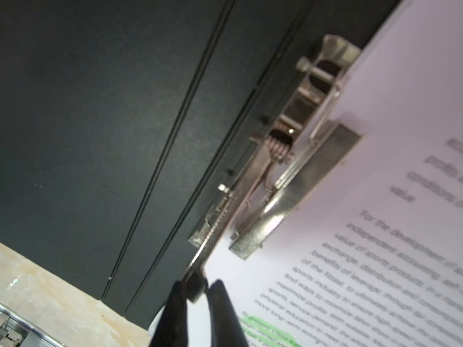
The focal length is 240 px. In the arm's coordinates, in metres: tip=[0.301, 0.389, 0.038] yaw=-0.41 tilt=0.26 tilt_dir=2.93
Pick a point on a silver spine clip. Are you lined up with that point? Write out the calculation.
Silver spine clip: at (276, 179)
Going straight down, the gripper lands at: (207, 242)
Error right in the picture: about 0.025 m
Error up in the picture: about 0.039 m
Picture right, in the arm's axes = (cos(yaw), sin(yaw)) = (cos(-0.41), sin(-0.41)) = (0.917, -0.399)
Picture up, in the arm's axes = (-sin(yaw), cos(yaw)) = (0.399, 0.917)
Move = error right * picture right + error up * picture up = 0.025 * (0.917, -0.399) + 0.039 * (0.399, 0.917) = (0.038, 0.026) m
Target = tip + move = (0.301, 0.389) + (0.038, 0.026) = (0.339, 0.415) m
Distance to move = sqrt(0.038^2 + 0.026^2) = 0.046 m
Lined up (within 0.02 m)? 0.046 >= 0.02, so no
